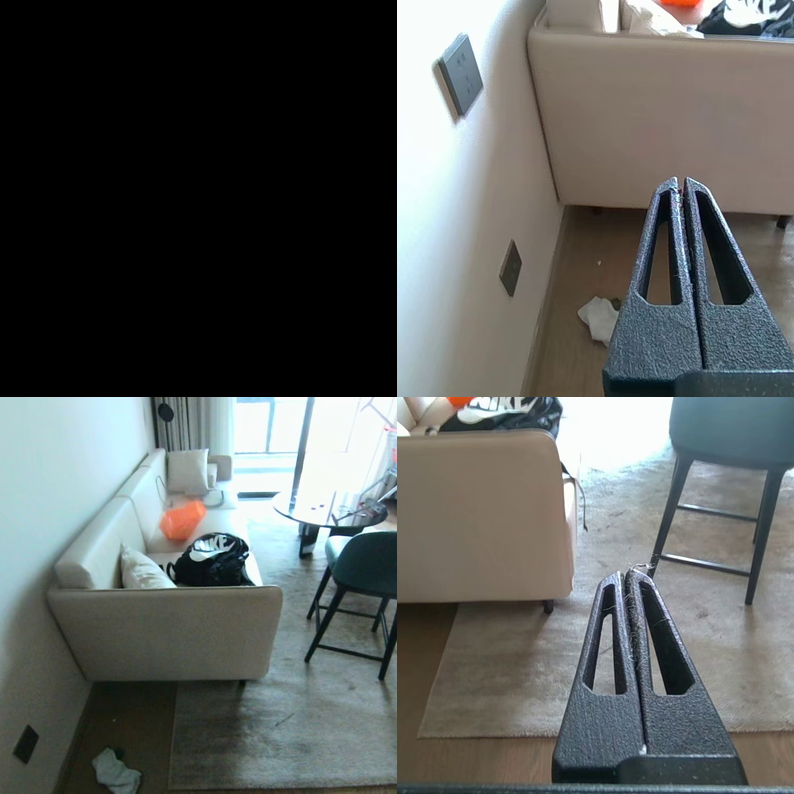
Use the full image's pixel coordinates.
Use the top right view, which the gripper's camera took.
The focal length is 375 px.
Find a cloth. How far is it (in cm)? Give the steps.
Pixel: (597, 316)
Opposite edges: (591, 336), (603, 298)
Size in pixels = sqrt((603 - 591)^2 + (336 - 298)^2) = 40 px
Actual size ≈ 11.2 cm
Depth = focal length * actual size / size in pixels = 375 * 11.2 / 40 = 105.0 cm
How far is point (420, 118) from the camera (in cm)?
42.6
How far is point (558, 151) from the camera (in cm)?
97.7
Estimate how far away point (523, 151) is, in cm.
79.4
